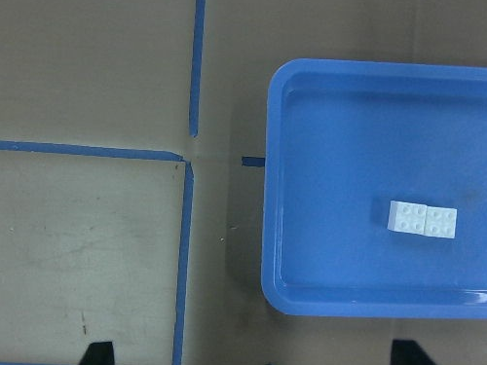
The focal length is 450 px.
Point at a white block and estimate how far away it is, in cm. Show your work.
Location: (406, 218)
Endpoints: (389, 215), (424, 220)
Span in the image = sqrt((424 - 389)**2 + (220 - 215)**2) = 35 px
Actual span ~ 3.7 cm
Distance from the camera = focal length * actual span / span in the image = 450 * 3.7 / 35 = 47.6 cm
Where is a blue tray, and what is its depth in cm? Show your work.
Location: (365, 135)
Endpoints: (394, 316), (399, 64)
Span in the image = sqrt((399 - 394)**2 + (316 - 64)**2) = 252 px
Actual span ~ 26.6 cm
Distance from the camera = focal length * actual span / span in the image = 450 * 26.6 / 252 = 47.5 cm
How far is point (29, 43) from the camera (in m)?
0.49
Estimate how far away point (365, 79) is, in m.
0.48
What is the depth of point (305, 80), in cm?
48.7
